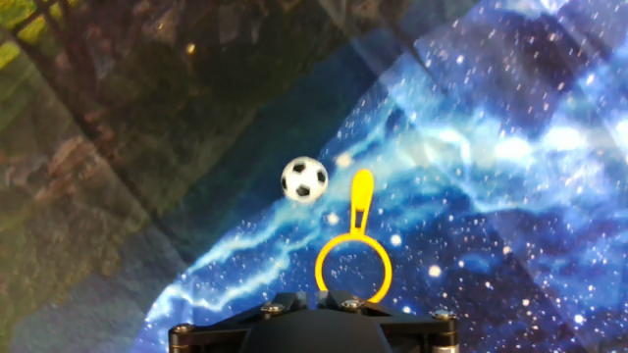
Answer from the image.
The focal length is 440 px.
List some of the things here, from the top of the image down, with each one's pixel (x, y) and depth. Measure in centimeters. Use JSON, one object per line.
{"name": "small soccer ball", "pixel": [304, 179], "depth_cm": 32.4}
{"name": "yellow magnifying glass", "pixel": [362, 188], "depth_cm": 35.3}

